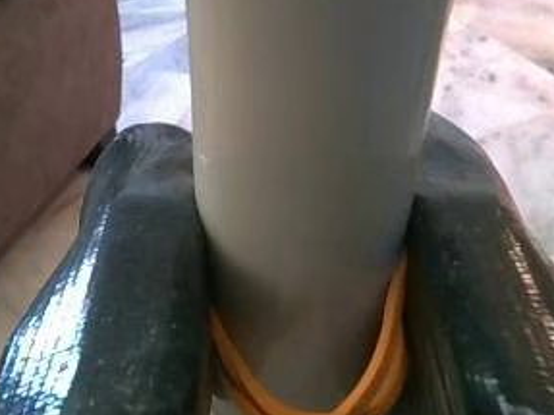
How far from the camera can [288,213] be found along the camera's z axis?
67 millimetres

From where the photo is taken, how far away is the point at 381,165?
68 mm

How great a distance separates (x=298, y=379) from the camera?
0.079 meters

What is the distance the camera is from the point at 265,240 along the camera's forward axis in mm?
69

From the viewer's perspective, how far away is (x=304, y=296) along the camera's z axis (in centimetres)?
7.2
